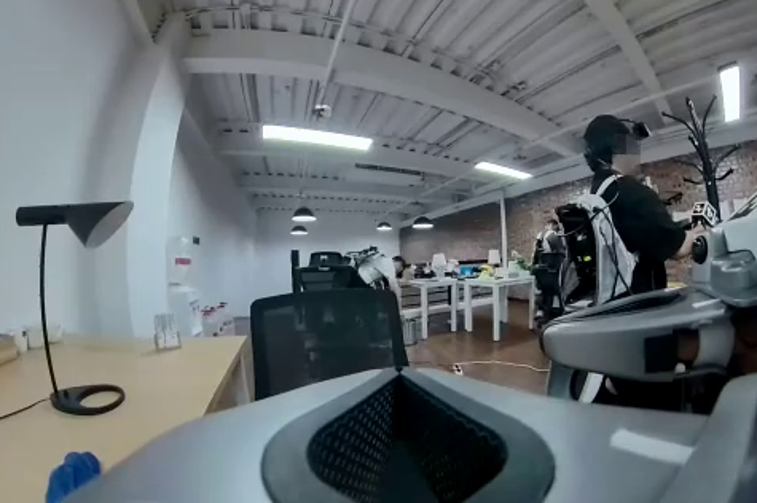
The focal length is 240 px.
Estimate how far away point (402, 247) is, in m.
5.395
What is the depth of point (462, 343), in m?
2.869
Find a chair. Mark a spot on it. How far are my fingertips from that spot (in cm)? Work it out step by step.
Where the fingertips would meet: at (409, 365), depth ≈ 11.0 cm
Chair: at (327, 341), depth ≈ 72.9 cm
Ahead = object depth - fingertip depth = 72.9 - 11.0 = 61.9 cm
Right of the fingertips ≈ -21.6 cm
Down from the fingertips ≈ 22.2 cm
Distance = sqrt(ahead^2 + right^2 + down^2) = sqrt(61.9^2 + (-21.6)^2 + 22.2^2) = 69.2 cm
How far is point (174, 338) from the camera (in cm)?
71.8
